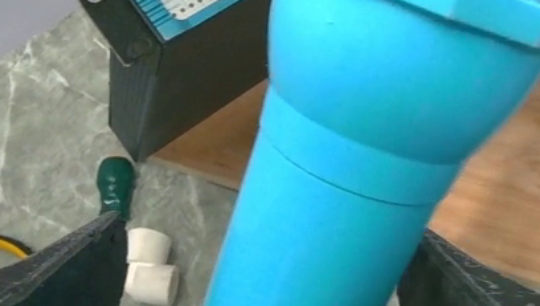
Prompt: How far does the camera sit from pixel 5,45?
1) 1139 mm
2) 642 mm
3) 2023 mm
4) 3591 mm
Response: 2

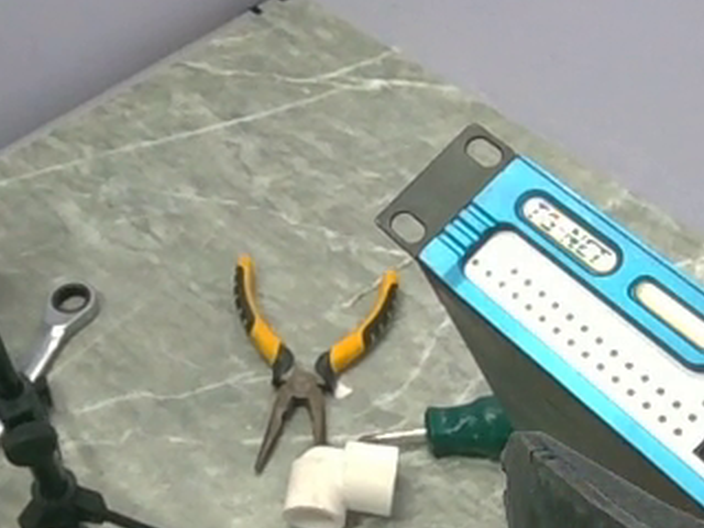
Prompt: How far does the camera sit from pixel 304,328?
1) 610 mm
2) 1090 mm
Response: 1

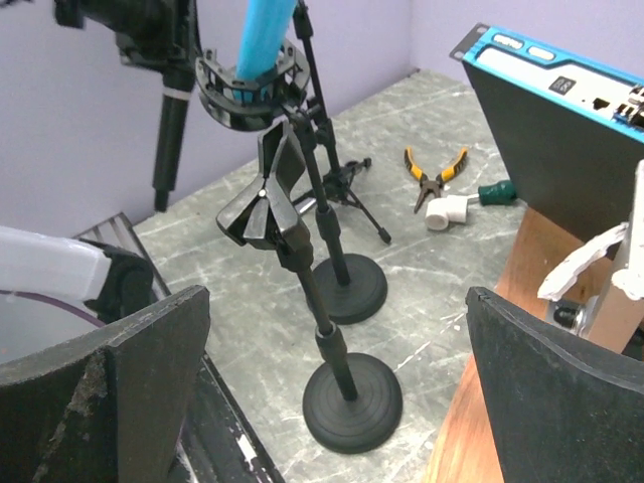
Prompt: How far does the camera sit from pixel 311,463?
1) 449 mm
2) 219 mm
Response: 1

